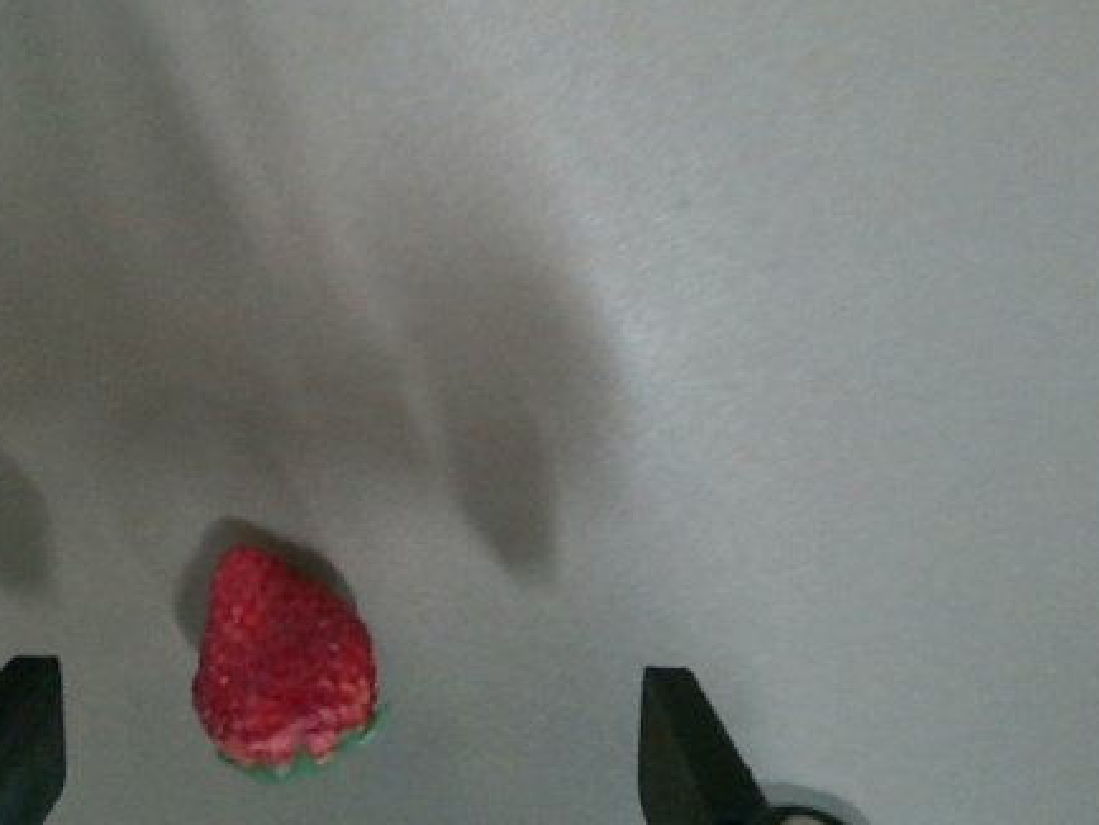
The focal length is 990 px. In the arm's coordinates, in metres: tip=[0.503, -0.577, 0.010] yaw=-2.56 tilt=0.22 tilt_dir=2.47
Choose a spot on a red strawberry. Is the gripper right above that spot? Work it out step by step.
Red strawberry: at (287, 687)
Spot straight below the gripper: (354, 720)
Offset right in the image: about -0.011 m
Offset up in the image: about 0.009 m
Image right, in the arm's axes = (cos(yaw), sin(yaw)) = (cos(-2.56), sin(-2.56)) = (-0.836, -0.549)
Image up, in the arm's axes = (-sin(yaw), cos(yaw)) = (0.549, -0.836)
Move = offset right * image right + offset up * image up = -0.011 * (-0.836, -0.549) + 0.009 * (0.549, -0.836) = (0.014, -0.001) m
Target = tip + move = (0.503, -0.577) + (0.014, -0.001) = (0.517, -0.578) m
Length of the move = sqrt(0.014^2 + (-0.001)^2) = 0.014 m
Lined up (within 0.02 m)? 0.014 < 0.02, so yes
